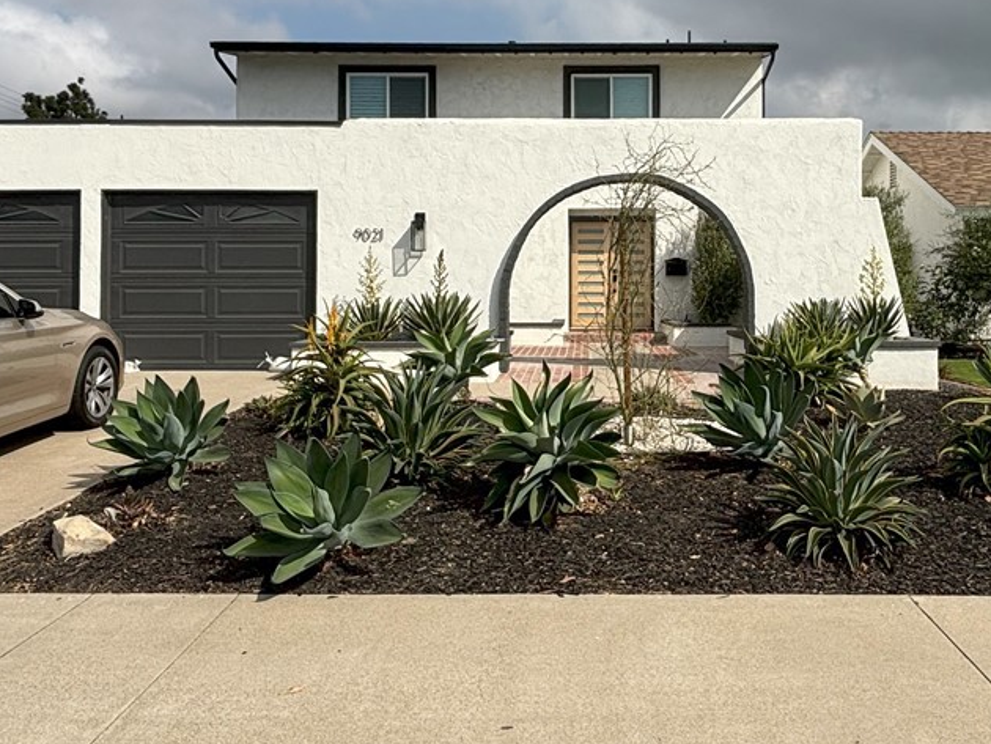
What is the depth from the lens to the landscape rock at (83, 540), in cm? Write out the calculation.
Opposite edges: (51, 539), (115, 539)
Physical span across the line of sight ≈ 38.1 cm
Span in the image = 115 − 51 = 64 px
Focal length ≈ 890 px
Distance from the camera = focal length × physical span ÷ span in the image = 890 × 38.1 ÷ 64 = 529.8 cm
